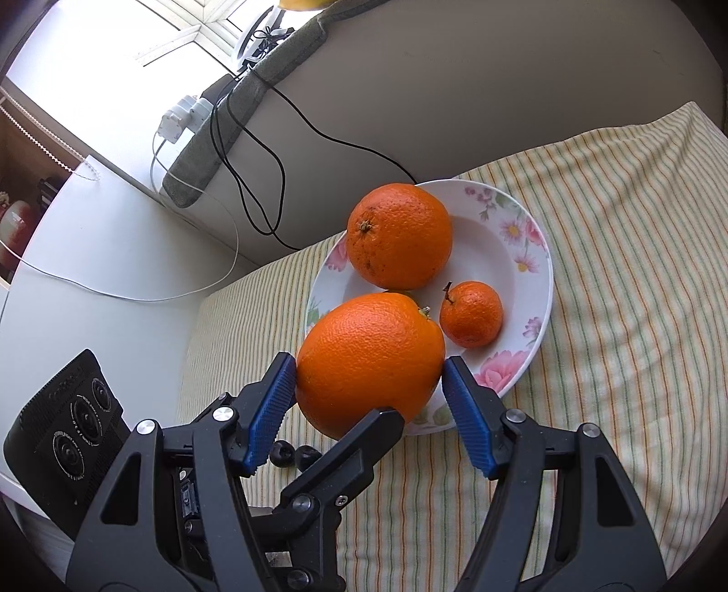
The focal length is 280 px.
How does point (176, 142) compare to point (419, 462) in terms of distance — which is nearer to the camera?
point (419, 462)

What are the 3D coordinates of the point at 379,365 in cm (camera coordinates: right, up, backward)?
(0.5, -2.8, -9.9)

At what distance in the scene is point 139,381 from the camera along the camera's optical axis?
34.2 centimetres

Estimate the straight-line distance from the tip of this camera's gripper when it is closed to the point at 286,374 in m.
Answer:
0.042

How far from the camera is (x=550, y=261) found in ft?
0.403

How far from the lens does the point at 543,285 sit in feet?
0.404

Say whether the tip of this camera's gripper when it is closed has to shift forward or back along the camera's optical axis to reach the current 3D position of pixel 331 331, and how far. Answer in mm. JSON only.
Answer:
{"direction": "back", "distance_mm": 18}

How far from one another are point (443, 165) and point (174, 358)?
562 mm

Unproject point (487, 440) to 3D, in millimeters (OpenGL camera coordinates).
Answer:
(33, -42, -63)

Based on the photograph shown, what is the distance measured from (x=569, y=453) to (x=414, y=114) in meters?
0.371

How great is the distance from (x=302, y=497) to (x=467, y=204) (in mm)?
193

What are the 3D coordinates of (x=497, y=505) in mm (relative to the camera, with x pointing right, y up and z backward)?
(28, -47, -42)

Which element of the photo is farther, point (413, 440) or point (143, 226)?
point (143, 226)

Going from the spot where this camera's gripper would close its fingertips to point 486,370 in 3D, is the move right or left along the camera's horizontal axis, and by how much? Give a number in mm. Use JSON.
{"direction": "right", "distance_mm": 62}

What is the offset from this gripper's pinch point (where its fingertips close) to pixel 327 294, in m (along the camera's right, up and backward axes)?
(-0.033, 0.032, -0.097)

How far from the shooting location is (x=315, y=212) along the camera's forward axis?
0.470 m

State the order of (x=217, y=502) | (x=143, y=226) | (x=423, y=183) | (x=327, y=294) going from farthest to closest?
1. (x=143, y=226)
2. (x=327, y=294)
3. (x=423, y=183)
4. (x=217, y=502)

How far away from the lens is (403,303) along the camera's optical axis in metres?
0.116

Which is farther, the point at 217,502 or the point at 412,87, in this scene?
the point at 412,87

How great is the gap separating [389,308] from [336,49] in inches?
12.17

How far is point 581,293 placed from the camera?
0.435 ft

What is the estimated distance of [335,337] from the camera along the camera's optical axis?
4.25 inches

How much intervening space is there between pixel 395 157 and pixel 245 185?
0.226m

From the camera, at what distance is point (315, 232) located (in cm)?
51.3

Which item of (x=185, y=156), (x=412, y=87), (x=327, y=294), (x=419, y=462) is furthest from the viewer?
(x=185, y=156)

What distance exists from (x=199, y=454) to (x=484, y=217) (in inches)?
7.62

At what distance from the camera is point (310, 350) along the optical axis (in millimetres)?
113
